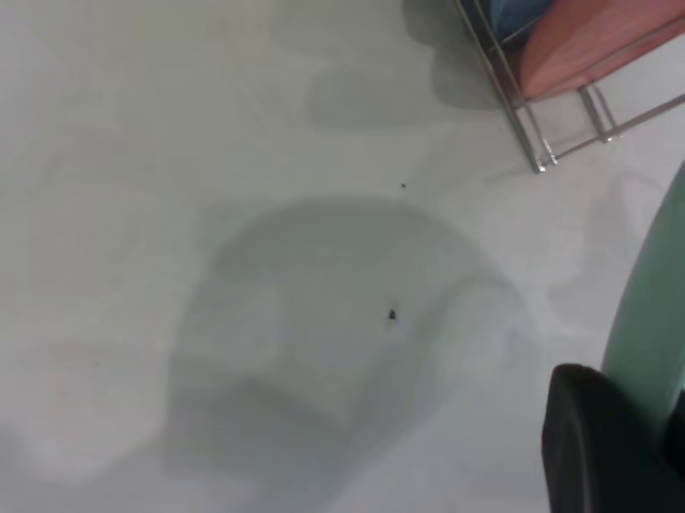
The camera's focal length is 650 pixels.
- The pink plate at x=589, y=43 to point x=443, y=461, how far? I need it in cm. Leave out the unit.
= 20
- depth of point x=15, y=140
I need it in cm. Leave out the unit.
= 21
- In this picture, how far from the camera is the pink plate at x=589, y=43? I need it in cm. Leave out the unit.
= 31
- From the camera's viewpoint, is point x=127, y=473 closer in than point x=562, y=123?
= yep
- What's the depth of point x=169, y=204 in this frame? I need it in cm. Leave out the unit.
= 23
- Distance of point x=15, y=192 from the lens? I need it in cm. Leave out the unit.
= 20
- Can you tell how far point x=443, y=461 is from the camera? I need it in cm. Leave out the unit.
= 28
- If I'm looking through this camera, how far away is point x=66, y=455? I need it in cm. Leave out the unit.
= 20
